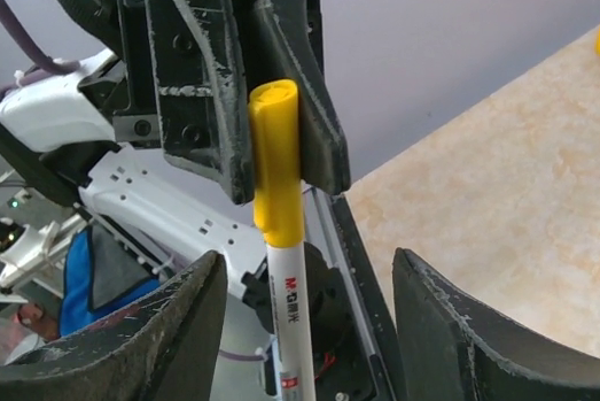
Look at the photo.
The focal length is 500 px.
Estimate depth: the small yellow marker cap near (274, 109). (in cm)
11.4 cm.

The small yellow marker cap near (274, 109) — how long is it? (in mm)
41 mm.

